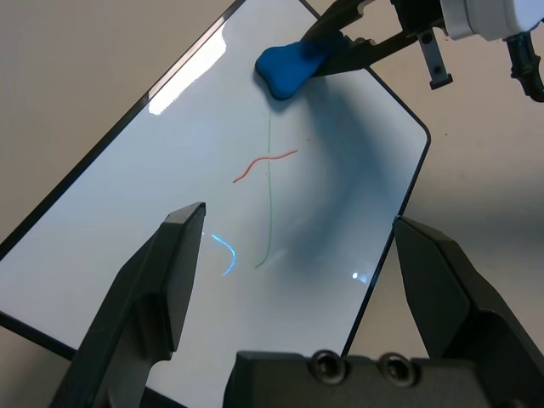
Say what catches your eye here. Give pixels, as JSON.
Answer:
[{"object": "red squiggle", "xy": [265, 157]}]

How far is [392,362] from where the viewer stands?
0.062m

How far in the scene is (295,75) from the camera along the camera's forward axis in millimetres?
284

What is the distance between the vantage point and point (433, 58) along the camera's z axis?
220 millimetres
